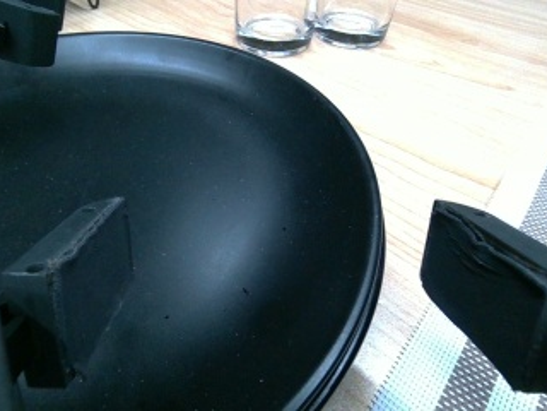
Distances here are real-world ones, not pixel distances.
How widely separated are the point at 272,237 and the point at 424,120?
14.3 cm

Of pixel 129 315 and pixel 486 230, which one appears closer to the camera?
pixel 486 230

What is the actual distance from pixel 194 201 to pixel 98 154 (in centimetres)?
4.9

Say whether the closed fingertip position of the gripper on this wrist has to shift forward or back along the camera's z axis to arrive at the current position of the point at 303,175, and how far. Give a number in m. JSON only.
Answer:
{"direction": "forward", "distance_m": 0.030}

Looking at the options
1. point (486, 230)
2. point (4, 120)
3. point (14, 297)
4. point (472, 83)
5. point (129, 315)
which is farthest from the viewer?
point (472, 83)

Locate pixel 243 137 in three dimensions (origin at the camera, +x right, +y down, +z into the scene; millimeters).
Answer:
(-13, -30, 164)

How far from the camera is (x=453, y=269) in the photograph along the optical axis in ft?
0.284

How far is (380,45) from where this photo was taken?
290 mm

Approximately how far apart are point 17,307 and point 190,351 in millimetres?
50

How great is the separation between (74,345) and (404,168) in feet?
0.547

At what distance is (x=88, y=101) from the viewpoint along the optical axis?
173 mm

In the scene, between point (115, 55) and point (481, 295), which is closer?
point (481, 295)

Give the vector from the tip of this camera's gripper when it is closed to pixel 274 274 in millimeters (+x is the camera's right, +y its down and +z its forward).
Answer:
(0, 15, 2)

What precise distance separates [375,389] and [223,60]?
15.8cm

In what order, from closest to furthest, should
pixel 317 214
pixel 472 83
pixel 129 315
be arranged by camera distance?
pixel 129 315, pixel 317 214, pixel 472 83

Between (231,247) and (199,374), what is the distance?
4.3cm

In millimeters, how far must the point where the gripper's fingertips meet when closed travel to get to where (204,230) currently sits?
29

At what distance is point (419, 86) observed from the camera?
0.250 meters

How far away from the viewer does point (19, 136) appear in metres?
0.153

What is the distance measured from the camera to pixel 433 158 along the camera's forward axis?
0.648ft

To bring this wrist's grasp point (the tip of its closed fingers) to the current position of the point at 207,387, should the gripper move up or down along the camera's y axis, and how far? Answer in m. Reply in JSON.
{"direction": "down", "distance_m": 0.038}

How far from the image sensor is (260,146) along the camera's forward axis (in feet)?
0.523

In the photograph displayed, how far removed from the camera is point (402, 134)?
210 mm

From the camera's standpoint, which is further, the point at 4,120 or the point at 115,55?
the point at 115,55

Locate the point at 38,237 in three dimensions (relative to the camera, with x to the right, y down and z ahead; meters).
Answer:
(-0.077, 0.010, 0.116)

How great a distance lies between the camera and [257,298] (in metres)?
0.109

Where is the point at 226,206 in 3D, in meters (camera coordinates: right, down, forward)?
(-0.018, 0.000, 0.137)
